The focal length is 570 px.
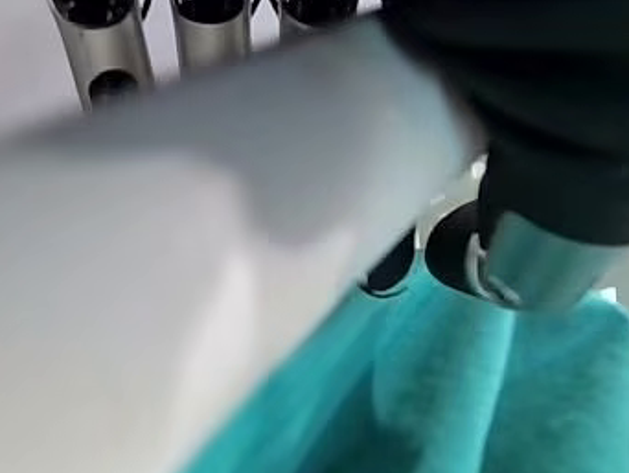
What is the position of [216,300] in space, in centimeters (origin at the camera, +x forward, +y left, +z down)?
(6.4, 1.1, 0.7)

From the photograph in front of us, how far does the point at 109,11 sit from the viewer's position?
10.2 centimetres

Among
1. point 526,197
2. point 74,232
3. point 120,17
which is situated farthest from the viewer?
point 120,17

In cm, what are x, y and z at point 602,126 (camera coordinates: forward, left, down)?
(6.6, -3.2, -1.3)

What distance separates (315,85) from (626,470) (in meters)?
0.102

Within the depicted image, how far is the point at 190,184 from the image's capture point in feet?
0.199

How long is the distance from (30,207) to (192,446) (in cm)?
3.6

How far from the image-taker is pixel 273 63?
0.068 metres

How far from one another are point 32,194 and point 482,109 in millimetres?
57

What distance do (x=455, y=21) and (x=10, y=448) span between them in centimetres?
6.7

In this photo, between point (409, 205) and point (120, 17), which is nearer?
point (409, 205)

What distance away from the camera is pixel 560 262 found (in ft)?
0.283

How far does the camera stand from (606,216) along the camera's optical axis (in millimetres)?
76

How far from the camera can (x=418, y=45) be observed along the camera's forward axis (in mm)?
72

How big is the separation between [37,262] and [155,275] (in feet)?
0.042

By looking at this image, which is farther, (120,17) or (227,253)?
(120,17)

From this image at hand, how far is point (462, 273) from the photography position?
0.336 ft

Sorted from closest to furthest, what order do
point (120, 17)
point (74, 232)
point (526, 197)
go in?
1. point (74, 232)
2. point (526, 197)
3. point (120, 17)

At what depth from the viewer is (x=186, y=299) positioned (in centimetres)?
6.3

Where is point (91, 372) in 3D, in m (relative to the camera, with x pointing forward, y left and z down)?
(0.064, 0.025, 0.015)

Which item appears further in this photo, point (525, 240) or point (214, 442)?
point (214, 442)

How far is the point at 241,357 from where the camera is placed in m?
0.070

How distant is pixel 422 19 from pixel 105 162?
0.039 metres
